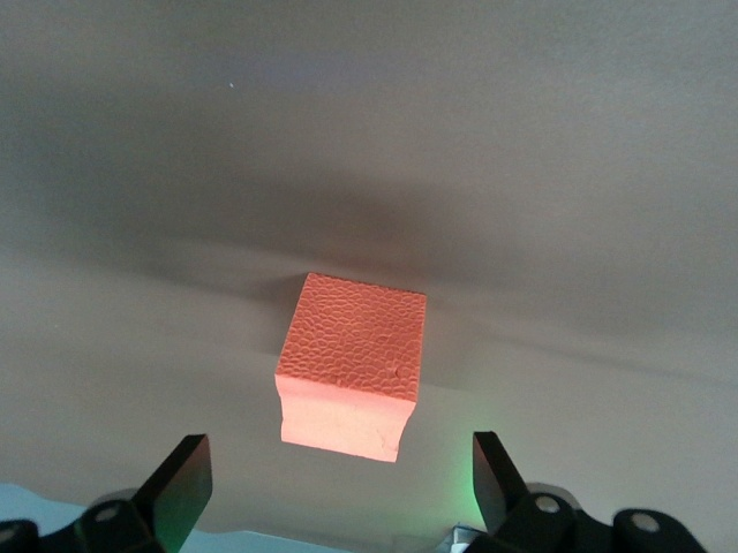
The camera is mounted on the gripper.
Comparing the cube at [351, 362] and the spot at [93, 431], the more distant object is the spot at [93, 431].
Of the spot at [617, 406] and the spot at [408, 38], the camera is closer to the spot at [408, 38].
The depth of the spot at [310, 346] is 0.20 meters.
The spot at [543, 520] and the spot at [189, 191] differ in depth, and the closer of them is the spot at [543, 520].
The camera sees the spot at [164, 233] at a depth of 0.22 meters.
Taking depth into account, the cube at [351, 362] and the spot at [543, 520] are 0.11 meters apart.
